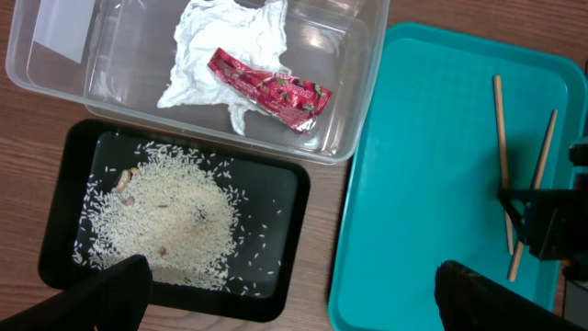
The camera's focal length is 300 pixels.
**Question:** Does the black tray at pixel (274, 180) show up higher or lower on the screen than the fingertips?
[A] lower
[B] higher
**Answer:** [B]

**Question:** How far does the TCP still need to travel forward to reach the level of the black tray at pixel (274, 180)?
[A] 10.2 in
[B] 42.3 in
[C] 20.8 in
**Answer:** [A]

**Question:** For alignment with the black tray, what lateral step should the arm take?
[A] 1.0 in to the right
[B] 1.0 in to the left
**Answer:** [B]

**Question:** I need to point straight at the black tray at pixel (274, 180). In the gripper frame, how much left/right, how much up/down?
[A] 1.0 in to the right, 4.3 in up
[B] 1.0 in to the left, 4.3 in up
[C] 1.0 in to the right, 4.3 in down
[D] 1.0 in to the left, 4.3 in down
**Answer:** [D]

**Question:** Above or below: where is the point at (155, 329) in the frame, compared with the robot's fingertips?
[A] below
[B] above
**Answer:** [A]

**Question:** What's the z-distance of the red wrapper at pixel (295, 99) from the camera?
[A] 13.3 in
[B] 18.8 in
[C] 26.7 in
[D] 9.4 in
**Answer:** [A]

